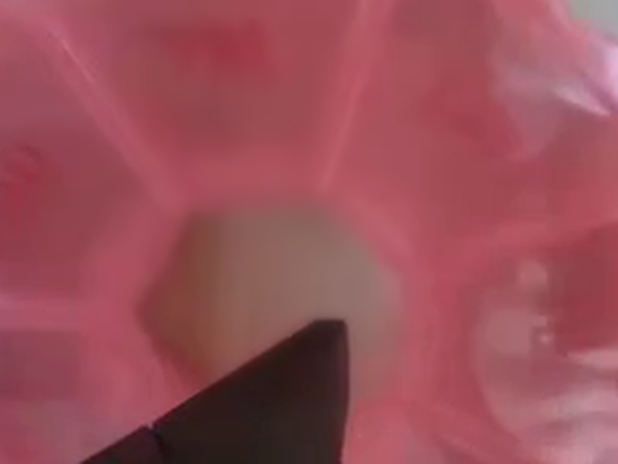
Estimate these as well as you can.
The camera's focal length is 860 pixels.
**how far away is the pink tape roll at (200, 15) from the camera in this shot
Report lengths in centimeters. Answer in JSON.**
{"estimate_cm": 11.7}

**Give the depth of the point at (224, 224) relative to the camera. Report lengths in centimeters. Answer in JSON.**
{"estimate_cm": 14.2}

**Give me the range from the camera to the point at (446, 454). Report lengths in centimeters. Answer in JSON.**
{"estimate_cm": 13.0}

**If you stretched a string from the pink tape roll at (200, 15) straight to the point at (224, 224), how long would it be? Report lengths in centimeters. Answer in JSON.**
{"estimate_cm": 3.7}

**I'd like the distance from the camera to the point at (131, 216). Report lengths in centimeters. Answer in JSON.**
{"estimate_cm": 12.3}

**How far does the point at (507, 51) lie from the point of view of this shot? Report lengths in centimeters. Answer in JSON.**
{"estimate_cm": 11.6}

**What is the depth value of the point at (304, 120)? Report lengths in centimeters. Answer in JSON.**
{"estimate_cm": 11.7}

